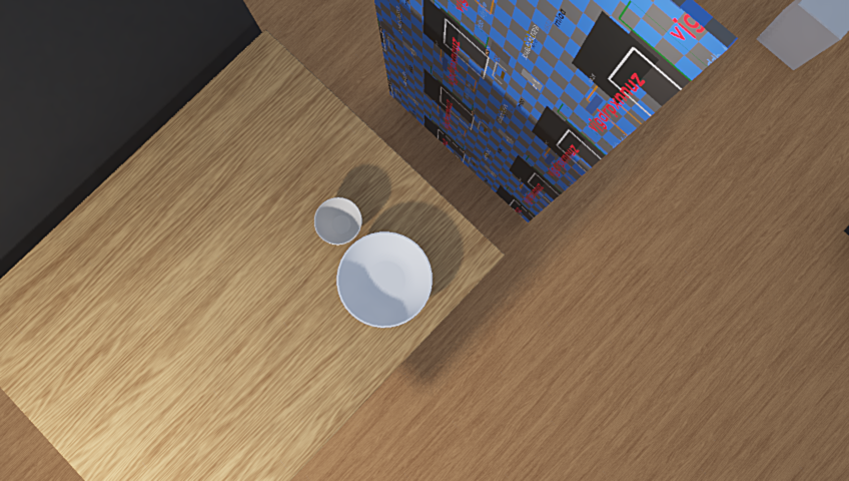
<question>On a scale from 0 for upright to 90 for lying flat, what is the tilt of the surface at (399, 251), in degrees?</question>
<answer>54°</answer>
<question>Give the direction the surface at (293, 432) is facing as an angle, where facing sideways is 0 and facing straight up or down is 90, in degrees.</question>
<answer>90°</answer>
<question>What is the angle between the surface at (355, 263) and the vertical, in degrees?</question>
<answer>51°</answer>
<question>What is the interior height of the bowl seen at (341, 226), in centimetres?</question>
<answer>4.5cm</answer>
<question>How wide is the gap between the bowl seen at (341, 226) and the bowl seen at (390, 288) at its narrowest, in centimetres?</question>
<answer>0.8cm</answer>
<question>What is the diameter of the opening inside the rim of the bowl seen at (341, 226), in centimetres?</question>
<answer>9.4cm</answer>
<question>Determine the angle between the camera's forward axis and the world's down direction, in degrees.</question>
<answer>7°</answer>
